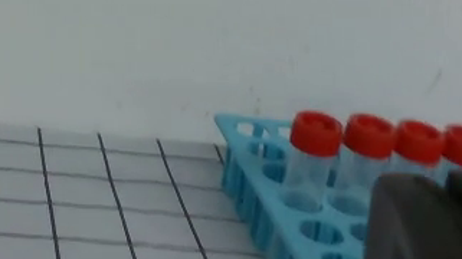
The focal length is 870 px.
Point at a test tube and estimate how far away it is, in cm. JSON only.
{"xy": [314, 130], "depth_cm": 49.7}
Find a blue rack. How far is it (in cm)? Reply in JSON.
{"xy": [314, 249], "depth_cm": 47.7}
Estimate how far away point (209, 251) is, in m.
0.547
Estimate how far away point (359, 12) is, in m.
0.678
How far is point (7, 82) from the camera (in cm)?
64.8
